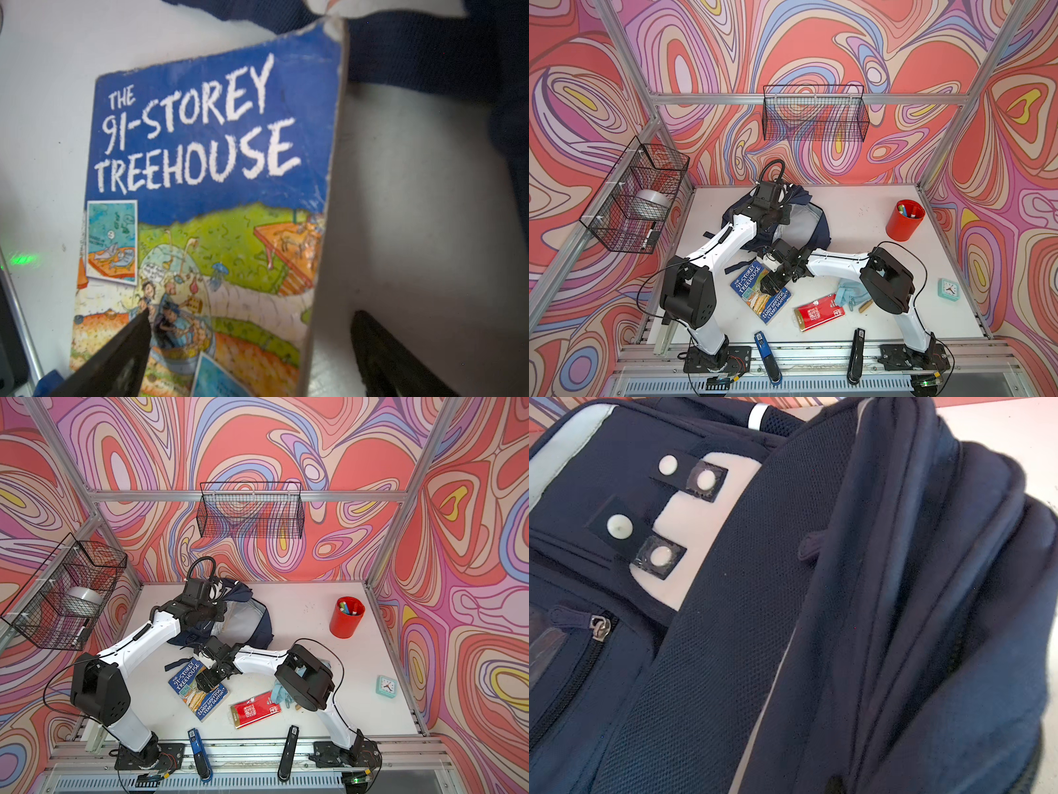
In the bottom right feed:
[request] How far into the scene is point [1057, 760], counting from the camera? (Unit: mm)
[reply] 256mm
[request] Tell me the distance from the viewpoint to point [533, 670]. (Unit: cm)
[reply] 23.5cm
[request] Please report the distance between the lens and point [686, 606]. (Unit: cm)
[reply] 19.0cm
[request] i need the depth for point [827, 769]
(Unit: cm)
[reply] 10.1cm
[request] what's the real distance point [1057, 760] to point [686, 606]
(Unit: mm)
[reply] 340mm
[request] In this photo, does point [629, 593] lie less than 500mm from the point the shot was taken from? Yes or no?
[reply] yes
